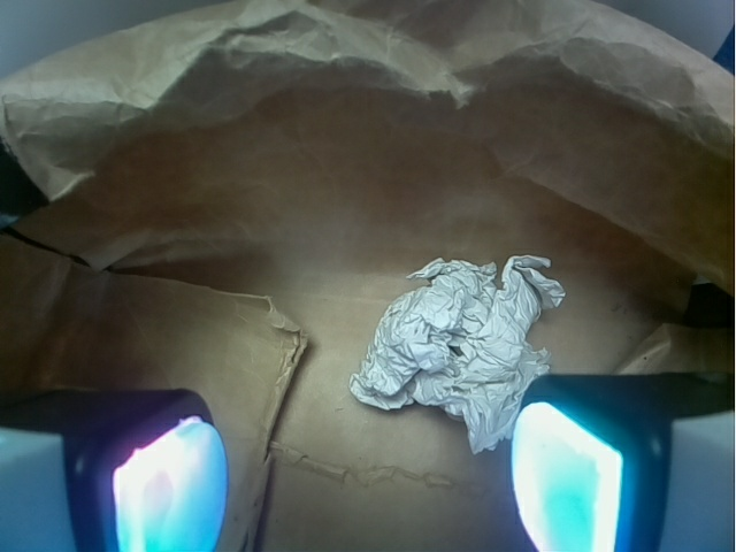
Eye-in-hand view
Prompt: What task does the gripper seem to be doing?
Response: Reaching into a bag for crumpled paper

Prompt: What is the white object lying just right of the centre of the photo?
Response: It is a crumpled piece of paper.

Prompt: Can you tell me which is farther away, the brown paper bag at x=345, y=173 or the spot at pixel x=185, y=28?
Response: the brown paper bag at x=345, y=173

Prompt: Of the spot at pixel x=423, y=389 and the spot at pixel x=239, y=190, which has the smaller depth?
Response: the spot at pixel x=423, y=389

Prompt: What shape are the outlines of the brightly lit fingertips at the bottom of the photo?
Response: Rounded, roughly oval

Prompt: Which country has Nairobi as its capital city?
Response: Nairobi is the capital of Kenya.

Prompt: Please report the distance between the lens and the spot at pixel x=142, y=235.
Response: 14.5 centimetres

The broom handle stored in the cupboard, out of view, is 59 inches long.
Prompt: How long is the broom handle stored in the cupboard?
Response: The broom handle is 59 inches long.

